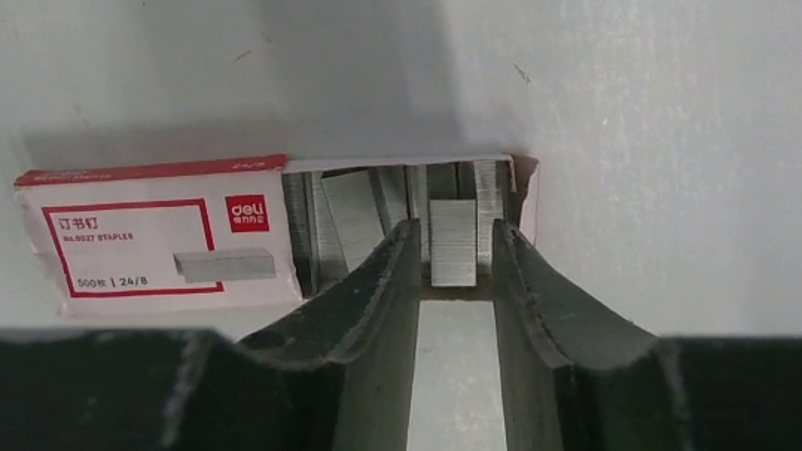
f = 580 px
Figure out the length of the red-and-white labelled box. I need it in inches.
~2.6 inches

Does the width of the red-and-white labelled box exceed 0.7 inches? (yes/no)
Yes

Where along the depth axis is the red-and-white labelled box, counting from the camera? I need it in inches.
~5.7 inches

